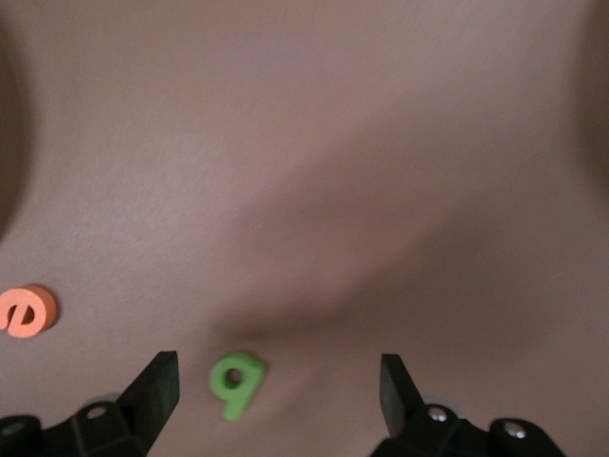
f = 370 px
Q: How far is the spot at pixel (74, 436) from me, looking through this camera, in centimetres? Leave out the unit.
A: 9.9
Q: How far is the spot at pixel (70, 99) from me, looking through this camera, in centimetres? Leave out the unit.
A: 18.5
Q: How far is the spot at pixel (136, 317) from me, looking through this camera, in centimetres? Leave out the unit.
A: 19.4
Q: How far is the spot at pixel (372, 182) from me, looking through this camera, in centimetres? Leave out the unit.
A: 19.1
Q: How far is the spot at pixel (154, 326) from me, looking through this camera, in centimetres? Leave out the unit.
A: 19.5
Q: How far is the spot at pixel (588, 361) from me, looking through this camera, in centimetres? Leave out the unit.
A: 20.2
